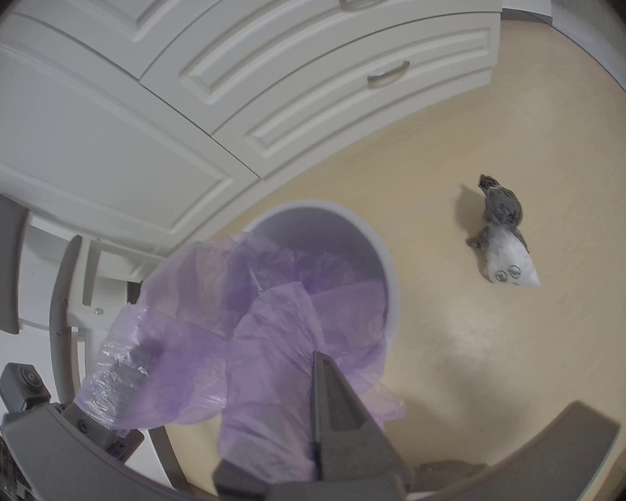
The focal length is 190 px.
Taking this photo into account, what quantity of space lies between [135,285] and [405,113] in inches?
56.20

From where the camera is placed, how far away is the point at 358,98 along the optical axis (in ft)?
1.216

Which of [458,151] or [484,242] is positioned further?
[458,151]

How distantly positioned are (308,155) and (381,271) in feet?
1.417

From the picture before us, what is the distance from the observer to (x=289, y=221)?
25.4cm

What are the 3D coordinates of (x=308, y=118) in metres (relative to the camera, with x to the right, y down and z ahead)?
(-0.009, -0.298, 0.388)

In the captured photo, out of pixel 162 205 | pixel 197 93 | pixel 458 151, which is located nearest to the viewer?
pixel 197 93

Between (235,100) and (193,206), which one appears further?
(193,206)

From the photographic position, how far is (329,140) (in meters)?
0.467

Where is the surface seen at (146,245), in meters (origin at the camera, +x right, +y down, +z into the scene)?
(-0.580, -0.021, 0.539)

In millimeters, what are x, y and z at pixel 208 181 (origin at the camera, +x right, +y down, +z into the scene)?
(-268, -179, 443)

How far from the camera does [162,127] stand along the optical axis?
274 mm

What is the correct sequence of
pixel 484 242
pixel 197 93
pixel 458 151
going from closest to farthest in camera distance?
1. pixel 197 93
2. pixel 484 242
3. pixel 458 151

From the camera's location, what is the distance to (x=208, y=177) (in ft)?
1.417

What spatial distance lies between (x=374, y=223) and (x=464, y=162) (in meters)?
0.274

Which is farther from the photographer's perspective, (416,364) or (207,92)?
(416,364)

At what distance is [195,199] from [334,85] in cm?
44.7

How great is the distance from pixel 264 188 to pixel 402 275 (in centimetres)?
43.8

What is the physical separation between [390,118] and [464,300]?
1.596ft

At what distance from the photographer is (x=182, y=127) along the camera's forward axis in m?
0.297

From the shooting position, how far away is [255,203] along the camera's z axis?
23.27 inches

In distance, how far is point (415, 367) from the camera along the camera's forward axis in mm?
316

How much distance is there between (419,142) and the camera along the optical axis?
16.71 inches
